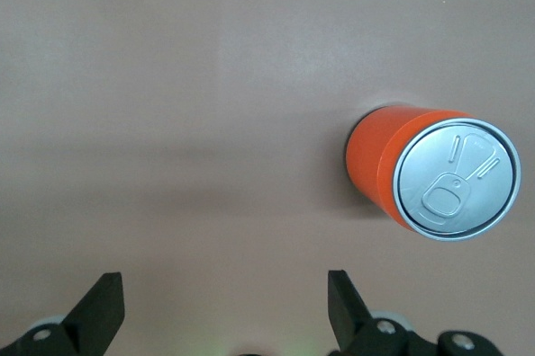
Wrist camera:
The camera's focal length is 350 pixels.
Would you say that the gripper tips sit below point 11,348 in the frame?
No.
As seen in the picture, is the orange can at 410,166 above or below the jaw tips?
In the picture, the orange can at 410,166 is above the jaw tips.
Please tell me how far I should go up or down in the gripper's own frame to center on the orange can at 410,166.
Around 0.5 cm up, I think.
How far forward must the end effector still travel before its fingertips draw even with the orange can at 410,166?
Approximately 28.0 cm.
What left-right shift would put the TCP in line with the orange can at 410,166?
21.9 cm to the right, approximately.
